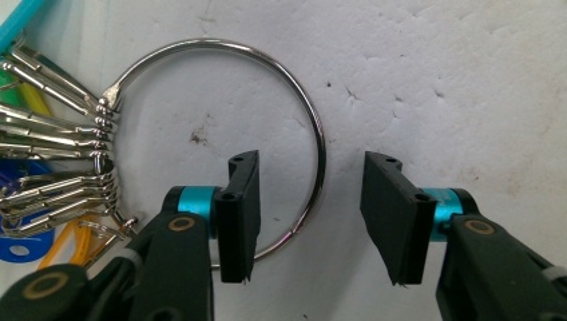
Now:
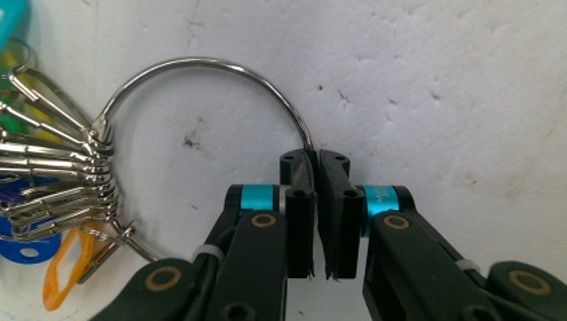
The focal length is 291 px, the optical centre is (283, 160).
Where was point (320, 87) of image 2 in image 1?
[328, 84]
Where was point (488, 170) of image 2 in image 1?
[490, 166]
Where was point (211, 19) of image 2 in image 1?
[223, 16]
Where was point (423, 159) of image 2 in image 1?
[427, 156]
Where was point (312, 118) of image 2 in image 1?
[320, 114]
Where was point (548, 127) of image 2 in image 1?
[545, 124]
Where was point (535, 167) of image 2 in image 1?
[534, 163]
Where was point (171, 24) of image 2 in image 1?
[183, 20]
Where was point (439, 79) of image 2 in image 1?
[442, 77]
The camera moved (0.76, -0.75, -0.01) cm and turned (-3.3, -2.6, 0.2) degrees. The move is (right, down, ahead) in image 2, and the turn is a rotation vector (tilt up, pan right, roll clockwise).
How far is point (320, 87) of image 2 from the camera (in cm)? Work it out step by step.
In image 1: (328, 84)
Lens distortion: small
With the camera's turn undone = (328, 84) rotated by (3.3, 2.6, -0.2) degrees = (342, 65)
Shift in x = 342 - 320 = 22 px
Pixels from centre = 342 - 283 = 59 px
Depth = (focal length * move right - pixels from centre * move ahead) / shift = (291 * 0.76 - 59 * (-0.01)) / 22 = (221.16 - (-0.59)) / 22 = 221.75 / 22 = 10.1 cm
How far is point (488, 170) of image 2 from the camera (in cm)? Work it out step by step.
In image 1: (490, 166)
Lens distortion: small
With the camera's turn undone = (490, 166) rotated by (3.3, 2.6, -0.2) degrees = (511, 148)
Shift in x = 511 - 488 = 23 px
Pixels from centre = 511 - 283 = 228 px
Depth = (focal length * move right - pixels from centre * move ahead) / shift = (291 * 0.76 - 228 * (-0.01)) / 23 = (221.16 - (-2.28)) / 23 = 223.44 / 23 = 9.7 cm
